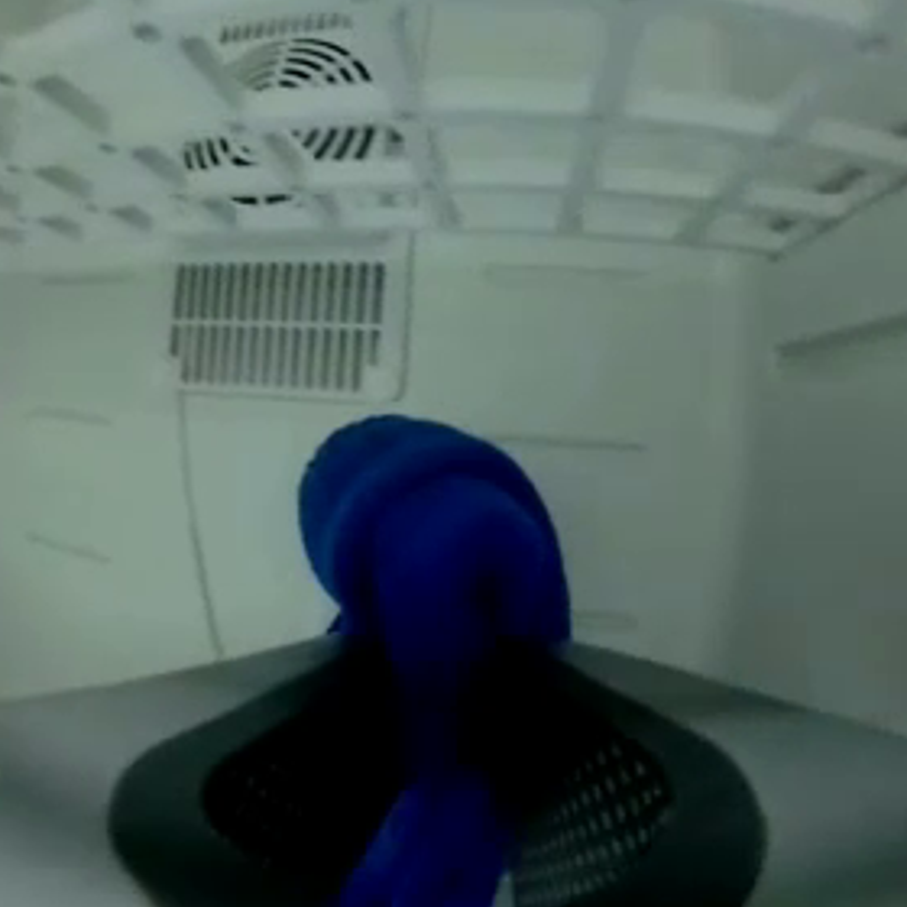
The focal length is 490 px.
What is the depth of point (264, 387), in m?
0.178
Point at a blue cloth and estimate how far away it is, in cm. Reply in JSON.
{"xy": [432, 542], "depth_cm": 9.5}
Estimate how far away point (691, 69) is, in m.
0.157
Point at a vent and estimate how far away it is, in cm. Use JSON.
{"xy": [267, 328], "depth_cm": 18.0}
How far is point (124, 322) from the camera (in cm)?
18.6
